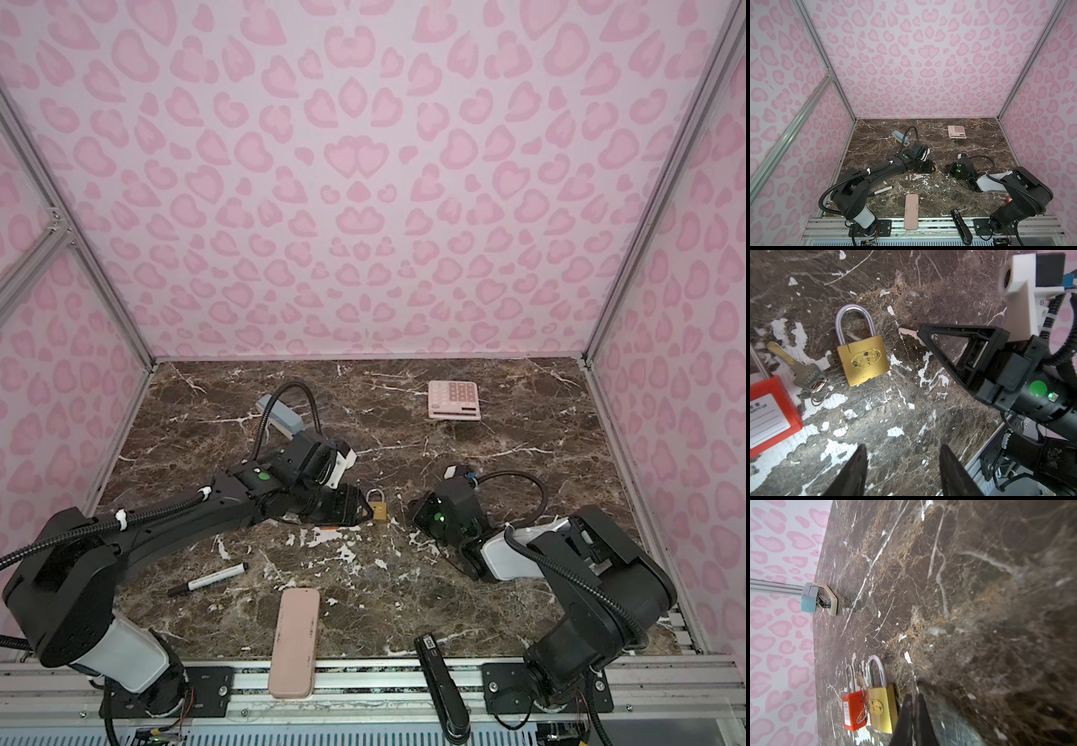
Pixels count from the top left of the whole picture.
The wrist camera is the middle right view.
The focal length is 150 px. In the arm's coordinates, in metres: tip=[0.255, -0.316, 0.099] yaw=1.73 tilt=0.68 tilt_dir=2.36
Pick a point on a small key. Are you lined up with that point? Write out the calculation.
Small key: at (907, 331)
Where the gripper would land if lowered vertically: (856, 409)
Gap right in the picture ≈ 0.067 m
Gap up in the picture ≈ 0.084 m
Picture right, in the arm's axes = (cos(yaw), sin(yaw)) = (cos(1.73), sin(1.73)) = (-0.159, 0.987)
Picture up, in the arm's axes = (-sin(yaw), cos(yaw)) = (-0.987, -0.159)
Move = gap right · picture right + gap up · picture up = 0.067 · (-0.159, 0.987) + 0.084 · (-0.987, -0.159) = (-0.094, 0.053) m
Target = tip + move = (0.255, -0.316) + (-0.094, 0.053) = (0.161, -0.263) m
Length of the move = √((-0.094)² + 0.053²) = 0.108 m
Lined up (within 0.02 m)? 0.108 ≥ 0.02, so no
